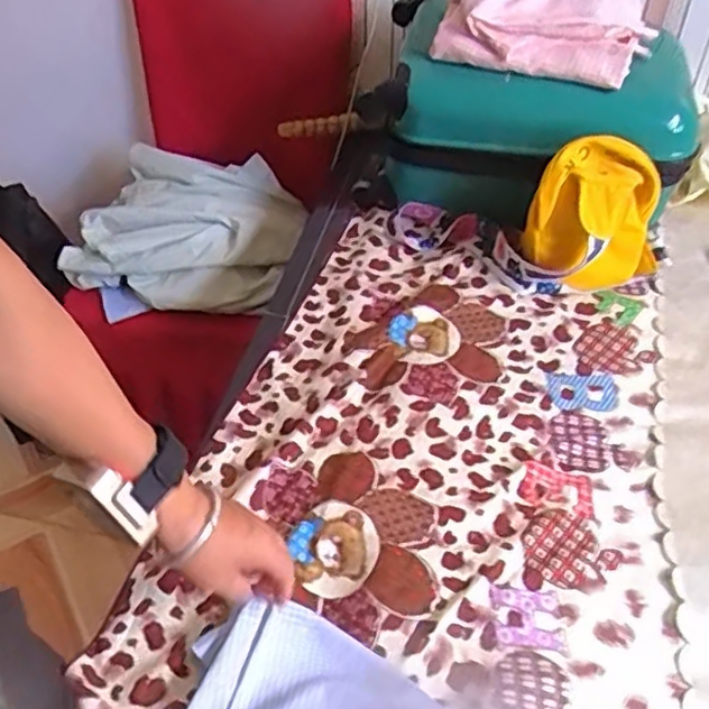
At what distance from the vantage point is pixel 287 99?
125.3cm

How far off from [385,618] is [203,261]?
2.336 ft

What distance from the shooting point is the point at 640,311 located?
0.882 m

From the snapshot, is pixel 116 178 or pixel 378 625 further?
pixel 116 178

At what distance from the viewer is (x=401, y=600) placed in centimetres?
61.5

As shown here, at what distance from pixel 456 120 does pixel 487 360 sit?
0.326m

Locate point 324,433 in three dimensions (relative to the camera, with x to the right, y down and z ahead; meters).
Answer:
(-0.031, 0.083, 0.753)

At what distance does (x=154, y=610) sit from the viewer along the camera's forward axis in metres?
0.625

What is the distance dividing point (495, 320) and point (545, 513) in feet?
0.904

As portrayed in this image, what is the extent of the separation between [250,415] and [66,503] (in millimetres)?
848

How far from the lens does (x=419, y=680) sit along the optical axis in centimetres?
57.0

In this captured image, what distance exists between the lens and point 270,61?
4.094 feet

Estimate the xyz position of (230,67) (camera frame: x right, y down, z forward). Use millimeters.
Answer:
(-222, -513, 1281)

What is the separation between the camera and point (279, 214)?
127.8 cm

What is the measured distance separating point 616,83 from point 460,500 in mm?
535

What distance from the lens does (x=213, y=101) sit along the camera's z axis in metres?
1.308

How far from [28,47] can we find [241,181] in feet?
1.760

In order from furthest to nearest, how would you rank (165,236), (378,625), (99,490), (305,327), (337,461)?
1. (165,236)
2. (305,327)
3. (337,461)
4. (378,625)
5. (99,490)

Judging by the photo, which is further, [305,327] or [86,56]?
[86,56]

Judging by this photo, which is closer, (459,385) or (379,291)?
(459,385)

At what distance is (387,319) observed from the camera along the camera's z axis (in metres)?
0.875

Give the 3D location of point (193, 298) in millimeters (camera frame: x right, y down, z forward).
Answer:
(-260, -90, 1158)

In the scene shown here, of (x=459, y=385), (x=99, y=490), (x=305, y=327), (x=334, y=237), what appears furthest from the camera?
(x=334, y=237)
